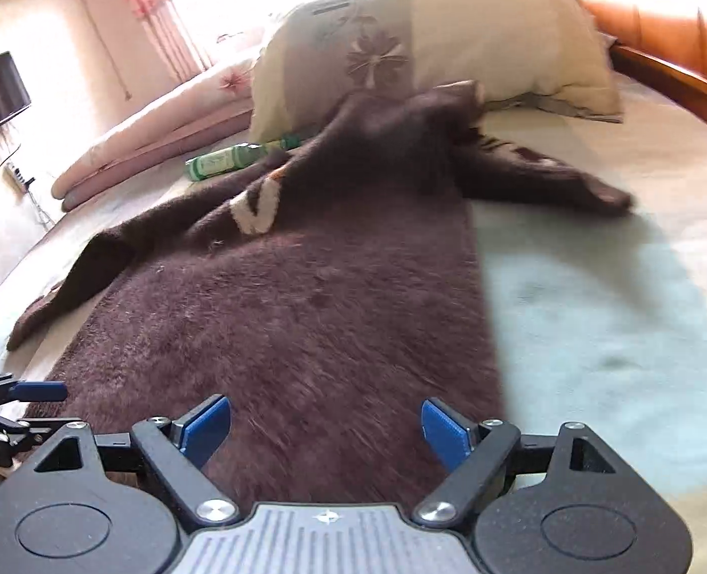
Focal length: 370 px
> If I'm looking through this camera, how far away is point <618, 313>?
Looks like 0.190 meters.
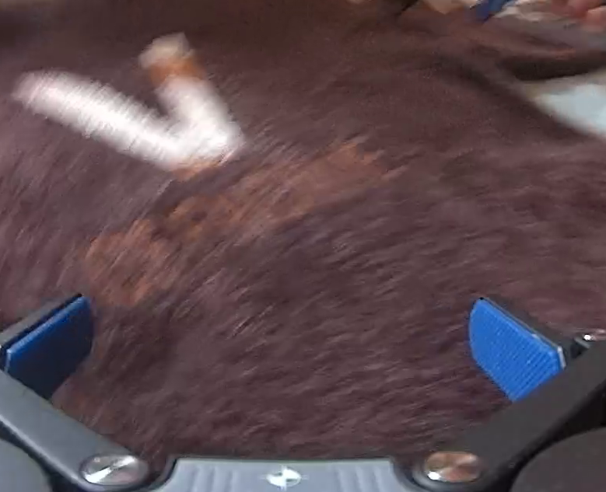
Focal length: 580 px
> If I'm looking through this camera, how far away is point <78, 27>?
Looks like 0.328 meters.
